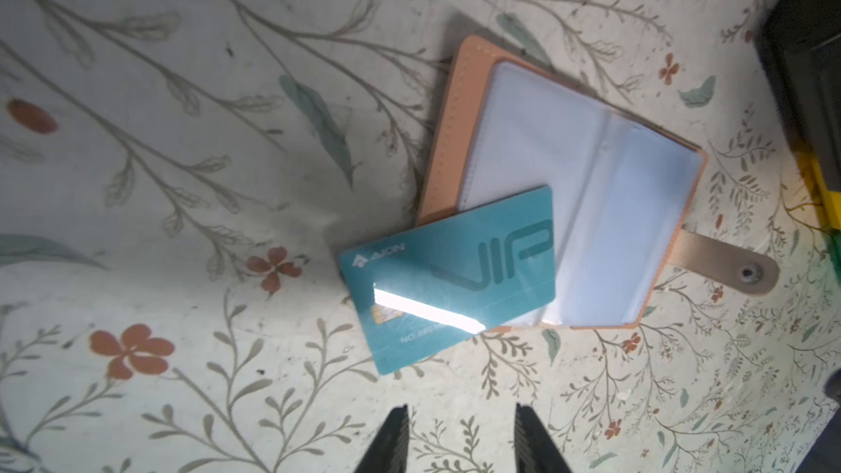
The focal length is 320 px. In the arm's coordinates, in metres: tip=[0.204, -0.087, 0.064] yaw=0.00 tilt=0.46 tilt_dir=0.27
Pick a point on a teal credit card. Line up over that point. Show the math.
Teal credit card: at (441, 281)
Spot straight below the gripper: (413, 338)
Offset right in the image ≈ 0.012 m
Offset up in the image ≈ 0.022 m
Image right, in the arm's axes = (cos(yaw), sin(yaw)) = (cos(0.00), sin(0.00)) = (1.000, 0.000)
Image up, in the arm's axes = (-sin(yaw), cos(yaw)) = (0.000, 1.000)
Move = offset right × image right + offset up × image up = 0.012 × (1.000, 0.000) + 0.022 × (0.000, 1.000) = (0.012, 0.022) m
Target = tip + move = (0.204, -0.087) + (0.012, 0.022) = (0.216, -0.065) m
Length of the move = √(0.012² + 0.022²) = 0.025 m
Lined up before moving (within 0.02 m)? 0.025 ≥ 0.02, so no
